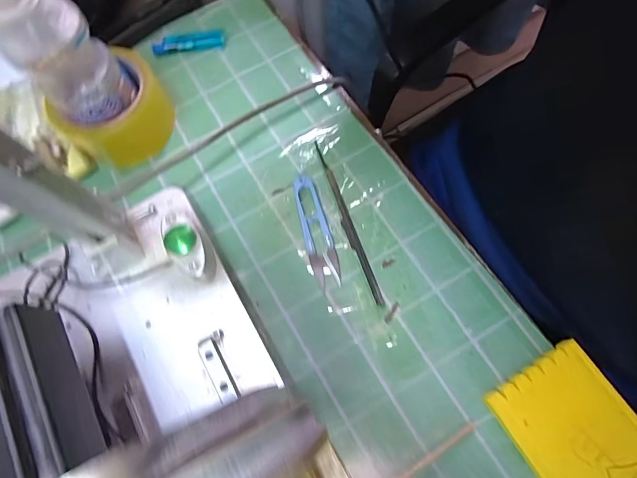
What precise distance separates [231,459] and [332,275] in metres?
0.217

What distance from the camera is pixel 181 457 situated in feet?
0.373

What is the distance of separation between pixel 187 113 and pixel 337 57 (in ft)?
1.318

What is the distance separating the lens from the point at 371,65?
0.664 metres

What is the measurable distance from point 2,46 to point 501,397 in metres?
0.433

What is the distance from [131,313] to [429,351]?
0.237 meters

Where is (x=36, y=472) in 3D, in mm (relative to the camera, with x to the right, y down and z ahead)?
(-132, 109, 178)

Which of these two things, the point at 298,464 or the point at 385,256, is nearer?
the point at 298,464

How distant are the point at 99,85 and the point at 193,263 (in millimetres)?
171

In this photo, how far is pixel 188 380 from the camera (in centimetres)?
28.3

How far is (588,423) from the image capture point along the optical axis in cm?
26.5

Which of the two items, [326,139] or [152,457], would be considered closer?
[152,457]

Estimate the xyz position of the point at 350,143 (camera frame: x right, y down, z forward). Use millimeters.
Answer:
(31, -91, 364)

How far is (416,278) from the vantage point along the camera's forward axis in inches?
12.56

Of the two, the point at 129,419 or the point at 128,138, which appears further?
the point at 128,138

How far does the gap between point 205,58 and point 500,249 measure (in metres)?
0.368

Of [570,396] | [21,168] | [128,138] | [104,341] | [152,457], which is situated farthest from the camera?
[128,138]

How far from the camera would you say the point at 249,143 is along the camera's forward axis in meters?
0.372

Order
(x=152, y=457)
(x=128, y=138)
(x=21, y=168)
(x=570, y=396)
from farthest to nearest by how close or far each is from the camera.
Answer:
(x=128, y=138) > (x=570, y=396) > (x=21, y=168) > (x=152, y=457)

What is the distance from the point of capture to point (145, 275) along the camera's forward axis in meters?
0.304

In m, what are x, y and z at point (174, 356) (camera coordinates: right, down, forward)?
(-0.110, 0.090, 0.293)

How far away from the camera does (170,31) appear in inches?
16.68

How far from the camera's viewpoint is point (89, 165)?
14.40 inches
